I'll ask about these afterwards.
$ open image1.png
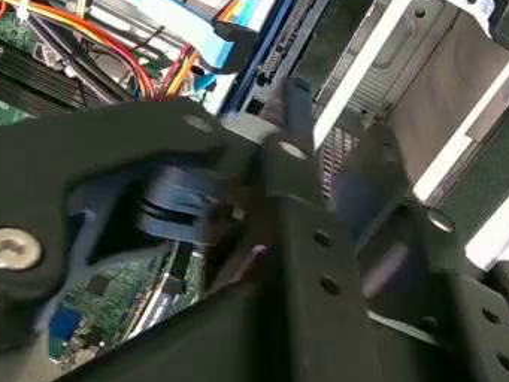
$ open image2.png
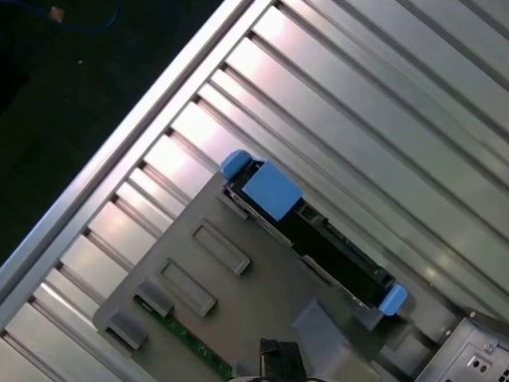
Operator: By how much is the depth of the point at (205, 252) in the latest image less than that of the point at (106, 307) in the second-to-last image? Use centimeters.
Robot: 12.0 centimeters
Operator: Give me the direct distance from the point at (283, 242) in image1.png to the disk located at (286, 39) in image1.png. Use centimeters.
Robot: about 12.5 centimeters
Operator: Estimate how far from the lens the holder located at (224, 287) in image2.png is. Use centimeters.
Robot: about 35.0 centimeters
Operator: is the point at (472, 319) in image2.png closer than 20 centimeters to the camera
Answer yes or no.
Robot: no
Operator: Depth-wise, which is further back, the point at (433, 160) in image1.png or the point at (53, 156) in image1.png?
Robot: the point at (433, 160) in image1.png
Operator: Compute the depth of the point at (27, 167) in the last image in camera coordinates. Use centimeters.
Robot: about 119.9 centimeters
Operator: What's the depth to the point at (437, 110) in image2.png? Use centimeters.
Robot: about 37.0 centimeters
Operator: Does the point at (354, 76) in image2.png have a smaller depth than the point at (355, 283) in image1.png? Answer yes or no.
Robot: no
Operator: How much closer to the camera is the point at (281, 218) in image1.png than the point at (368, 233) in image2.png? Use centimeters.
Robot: 26.9 centimeters
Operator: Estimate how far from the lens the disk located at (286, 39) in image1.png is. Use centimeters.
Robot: about 19.9 centimeters
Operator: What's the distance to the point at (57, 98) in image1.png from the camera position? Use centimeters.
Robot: about 37.7 centimeters
